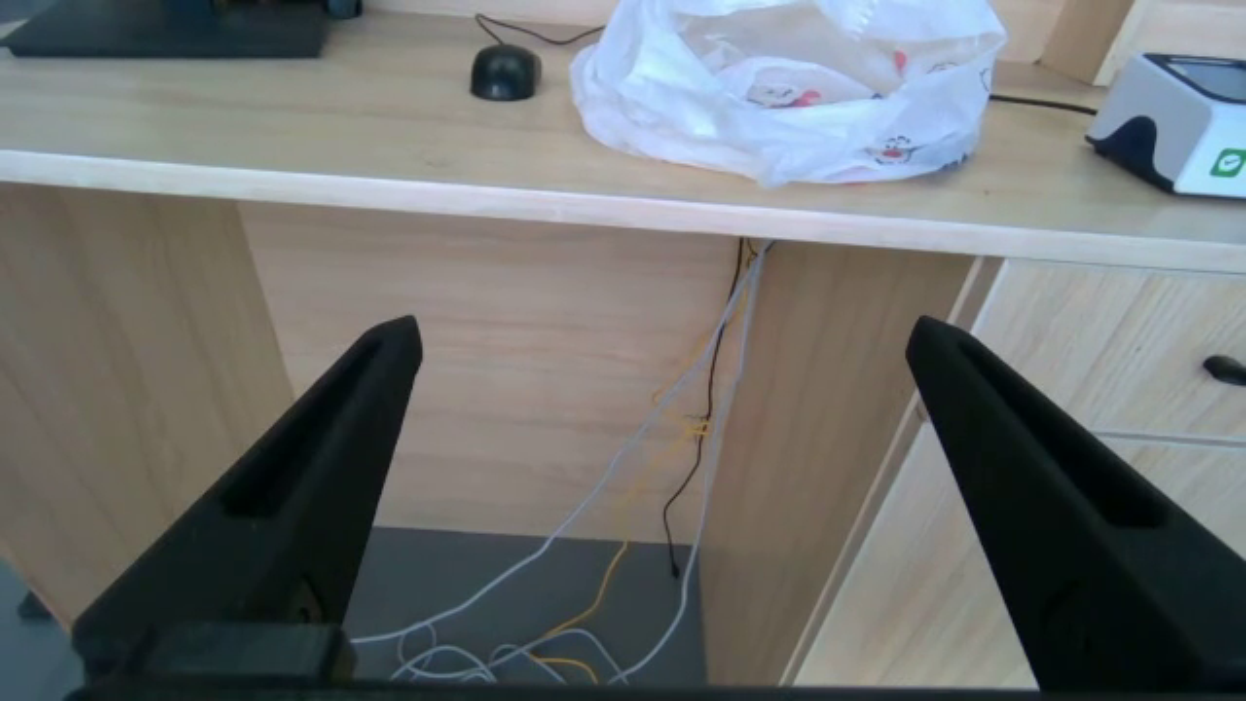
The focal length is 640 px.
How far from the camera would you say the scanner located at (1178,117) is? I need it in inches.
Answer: It's about 16.3 inches away.
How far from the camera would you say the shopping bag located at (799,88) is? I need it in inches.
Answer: It's about 19.8 inches away.
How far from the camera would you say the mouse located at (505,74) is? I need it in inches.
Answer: It's about 19.5 inches away.
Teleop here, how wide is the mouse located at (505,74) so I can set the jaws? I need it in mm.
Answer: Looks like 54 millimetres.
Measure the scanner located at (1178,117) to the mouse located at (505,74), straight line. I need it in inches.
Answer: Roughly 18.5 inches in a straight line.
